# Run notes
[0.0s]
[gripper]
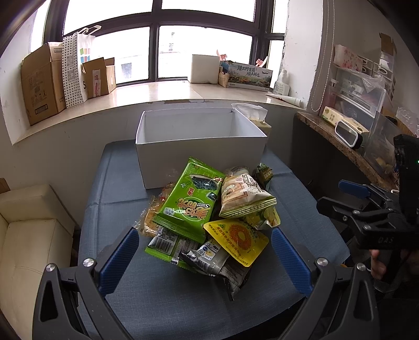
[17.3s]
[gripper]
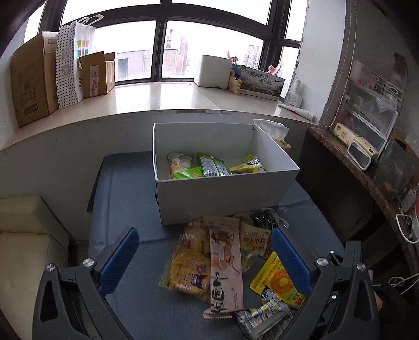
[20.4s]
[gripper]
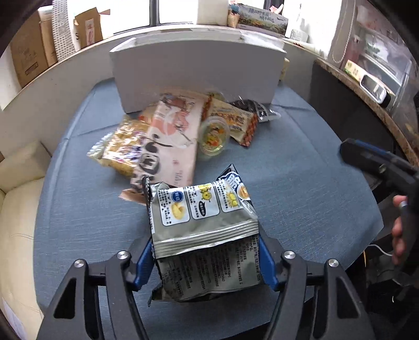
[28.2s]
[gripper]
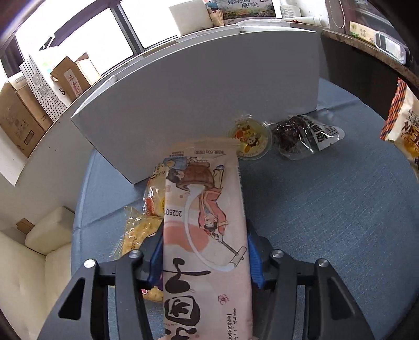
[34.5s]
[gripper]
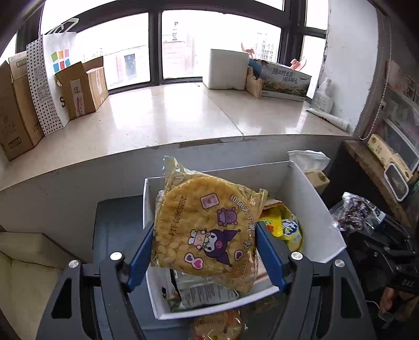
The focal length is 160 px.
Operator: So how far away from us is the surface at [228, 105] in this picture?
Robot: 46.3 centimetres.
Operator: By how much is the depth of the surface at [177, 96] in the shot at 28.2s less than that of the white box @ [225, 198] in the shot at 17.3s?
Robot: 16.0 centimetres.
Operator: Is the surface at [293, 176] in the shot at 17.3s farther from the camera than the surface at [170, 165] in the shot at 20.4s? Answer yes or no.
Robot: Yes.
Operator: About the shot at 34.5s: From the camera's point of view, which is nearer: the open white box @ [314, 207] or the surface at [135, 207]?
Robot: The open white box @ [314, 207].
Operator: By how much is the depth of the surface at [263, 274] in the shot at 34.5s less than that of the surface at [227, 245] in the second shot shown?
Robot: 7.0 centimetres.
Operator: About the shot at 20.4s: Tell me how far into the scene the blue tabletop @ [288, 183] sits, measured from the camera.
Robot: 18.3 centimetres.
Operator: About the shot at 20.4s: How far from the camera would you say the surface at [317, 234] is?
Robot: 14.8 centimetres.
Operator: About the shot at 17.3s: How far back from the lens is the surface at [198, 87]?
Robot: 71.3 centimetres.
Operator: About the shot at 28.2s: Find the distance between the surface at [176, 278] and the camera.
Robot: 8.3 centimetres.
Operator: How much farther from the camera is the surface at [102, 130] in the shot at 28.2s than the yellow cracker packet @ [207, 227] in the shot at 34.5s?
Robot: 2.2 centimetres.
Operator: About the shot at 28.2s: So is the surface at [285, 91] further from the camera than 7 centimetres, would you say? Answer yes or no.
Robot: Yes.
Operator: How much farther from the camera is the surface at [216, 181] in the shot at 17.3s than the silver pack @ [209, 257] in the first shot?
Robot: 4.6 centimetres.
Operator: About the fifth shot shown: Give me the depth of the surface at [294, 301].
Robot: 4.5 centimetres.
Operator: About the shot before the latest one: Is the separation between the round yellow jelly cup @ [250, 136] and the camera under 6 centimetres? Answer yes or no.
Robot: No.
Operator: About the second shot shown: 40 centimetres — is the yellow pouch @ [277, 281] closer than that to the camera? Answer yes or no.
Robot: Yes.
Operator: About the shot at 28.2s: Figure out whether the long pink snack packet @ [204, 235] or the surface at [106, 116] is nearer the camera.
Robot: The long pink snack packet @ [204, 235].
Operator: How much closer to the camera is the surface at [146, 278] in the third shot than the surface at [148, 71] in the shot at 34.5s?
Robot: 53.6 centimetres.
